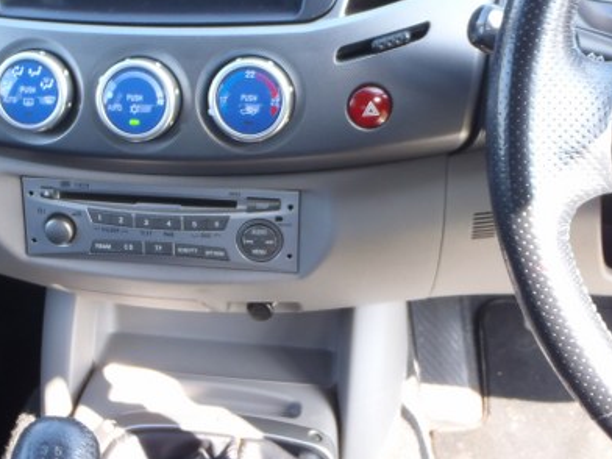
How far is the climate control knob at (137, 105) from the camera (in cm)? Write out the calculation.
Endpoints: (95, 98), (180, 98)
True size ≈ 5.1 cm
Size in the image = 180 - 95 = 85 px
Focal length ≈ 1010 px
Depth = focal length · true size / size in the image = 1010 · 5.1 / 85 = 60.6 cm
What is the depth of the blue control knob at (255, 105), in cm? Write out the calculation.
Endpoints: (207, 99), (293, 99)
True size ≈ 5.1 cm
Size in the image = 293 - 207 = 86 px
Depth = focal length · true size / size in the image = 1010 · 5.1 / 86 = 59.9 cm
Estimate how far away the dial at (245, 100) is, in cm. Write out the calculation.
Endpoints: (207, 99), (293, 99)
True size ≈ 5.1 cm
Size in the image = 293 - 207 = 86 px
Depth = focal length · true size / size in the image = 1010 · 5.1 / 86 = 59.9 cm
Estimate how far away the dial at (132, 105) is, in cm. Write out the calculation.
Endpoints: (95, 98), (180, 98)
True size ≈ 5.1 cm
Size in the image = 180 - 95 = 85 px
Depth = focal length · true size / size in the image = 1010 · 5.1 / 85 = 60.6 cm
